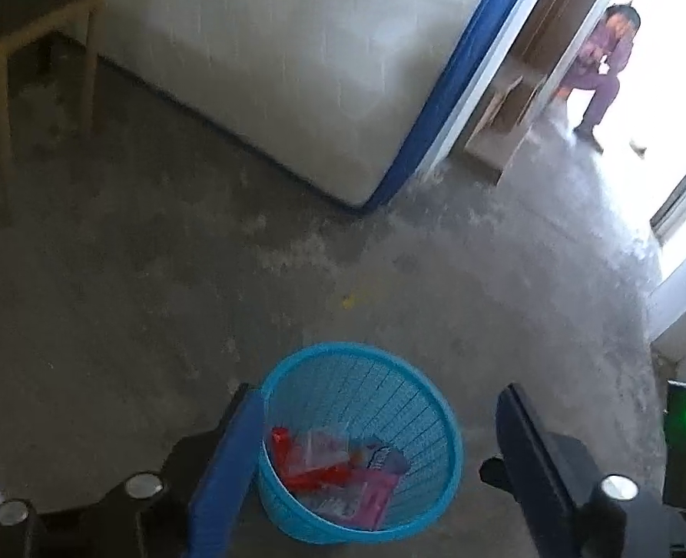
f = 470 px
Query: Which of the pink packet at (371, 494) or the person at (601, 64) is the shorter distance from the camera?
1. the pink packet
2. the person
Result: 1
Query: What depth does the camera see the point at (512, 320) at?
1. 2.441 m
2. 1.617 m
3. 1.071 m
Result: 3
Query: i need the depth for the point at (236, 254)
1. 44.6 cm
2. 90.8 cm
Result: 2
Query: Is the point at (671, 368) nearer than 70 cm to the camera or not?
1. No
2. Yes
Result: 1
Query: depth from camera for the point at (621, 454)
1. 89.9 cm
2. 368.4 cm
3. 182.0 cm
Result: 1
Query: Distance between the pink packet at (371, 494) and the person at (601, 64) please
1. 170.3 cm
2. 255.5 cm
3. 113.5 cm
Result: 2
